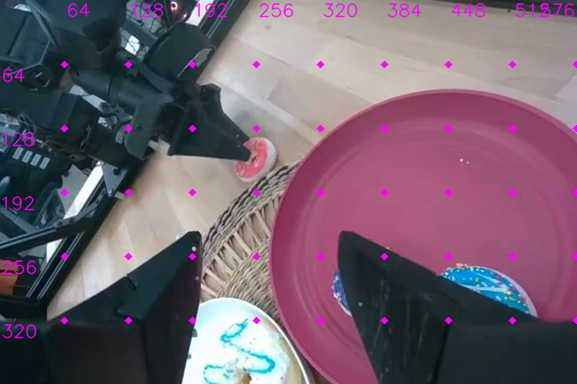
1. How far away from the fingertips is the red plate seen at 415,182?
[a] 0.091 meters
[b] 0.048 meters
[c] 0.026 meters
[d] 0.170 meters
[d]
